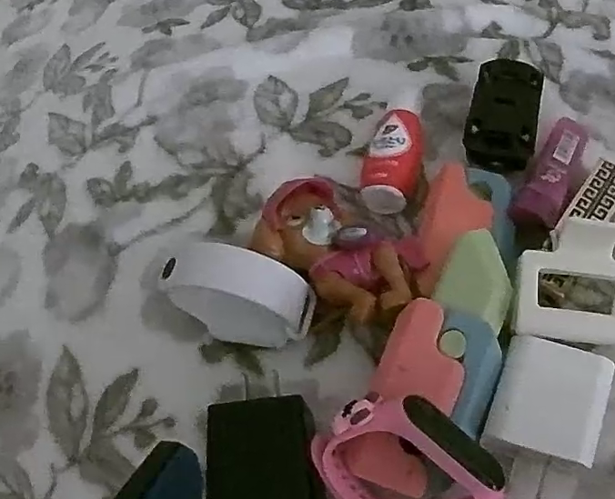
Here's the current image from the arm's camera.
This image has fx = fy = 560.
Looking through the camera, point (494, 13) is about 31.3 cm away.
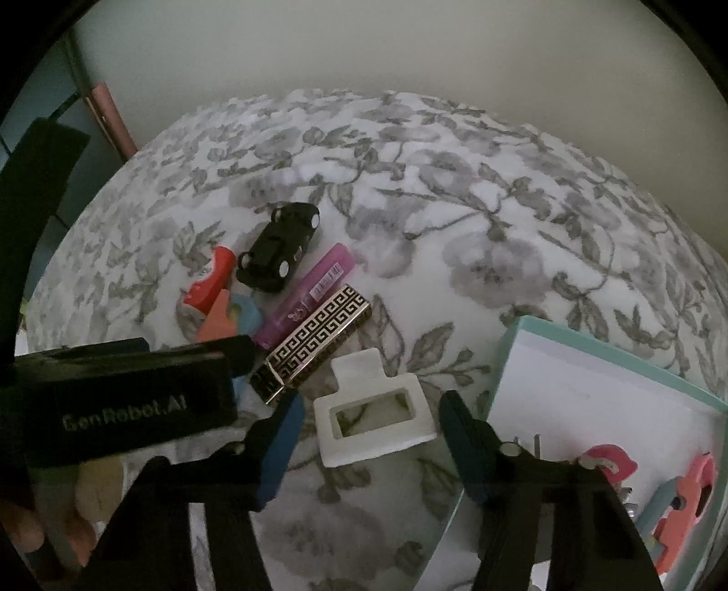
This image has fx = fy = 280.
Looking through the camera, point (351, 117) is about 28.7 cm away.
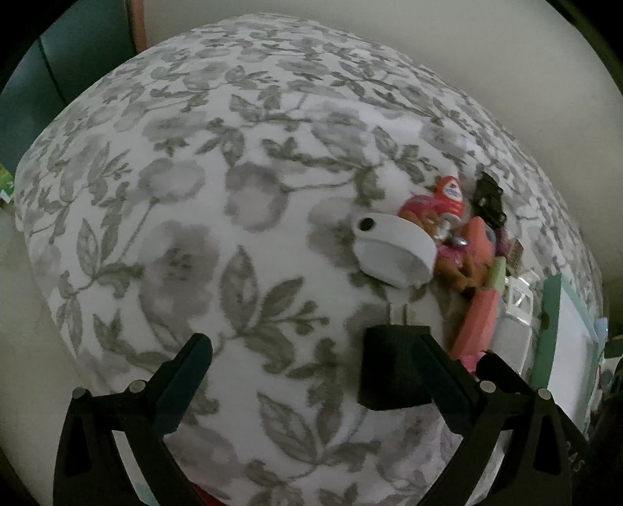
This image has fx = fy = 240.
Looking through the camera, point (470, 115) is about 28.4 cm away.
